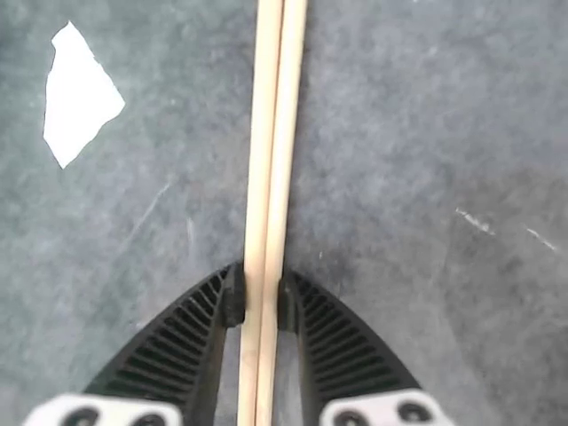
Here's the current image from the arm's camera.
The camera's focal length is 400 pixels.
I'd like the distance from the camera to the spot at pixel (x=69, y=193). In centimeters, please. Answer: 11.2 centimetres
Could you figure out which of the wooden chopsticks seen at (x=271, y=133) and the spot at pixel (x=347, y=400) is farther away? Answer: the wooden chopsticks seen at (x=271, y=133)
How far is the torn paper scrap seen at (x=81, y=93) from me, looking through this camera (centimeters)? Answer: 10.4 centimetres
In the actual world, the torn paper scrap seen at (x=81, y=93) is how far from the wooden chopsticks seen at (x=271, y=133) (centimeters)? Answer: 5.0 centimetres
